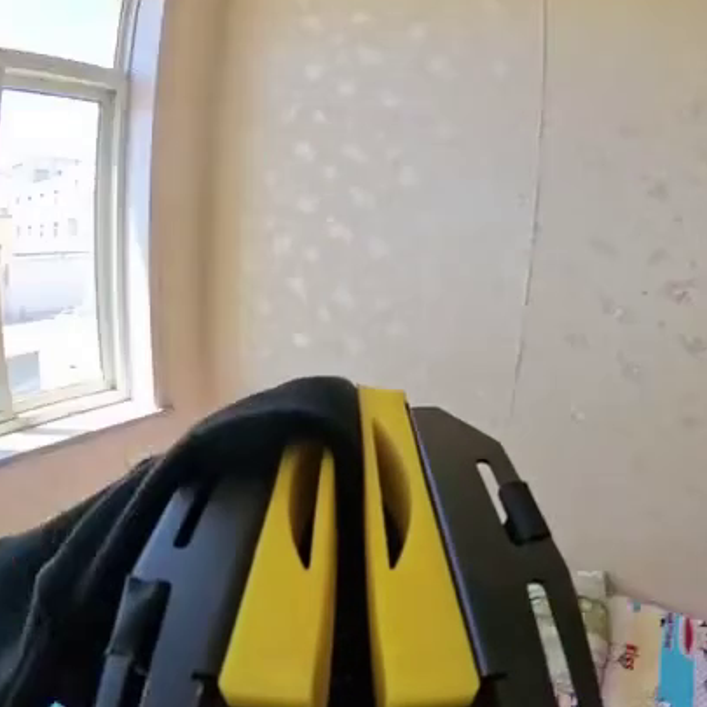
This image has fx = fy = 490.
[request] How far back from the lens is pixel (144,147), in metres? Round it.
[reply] Around 1.74 m.
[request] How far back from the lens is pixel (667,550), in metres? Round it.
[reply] Around 1.17 m.
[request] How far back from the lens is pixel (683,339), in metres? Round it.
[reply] Around 1.12 m.
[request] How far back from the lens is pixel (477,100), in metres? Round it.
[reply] Around 1.32 m.
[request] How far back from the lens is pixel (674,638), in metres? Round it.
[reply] Around 1.06 m.
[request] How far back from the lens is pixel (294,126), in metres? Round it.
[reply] Around 1.68 m.
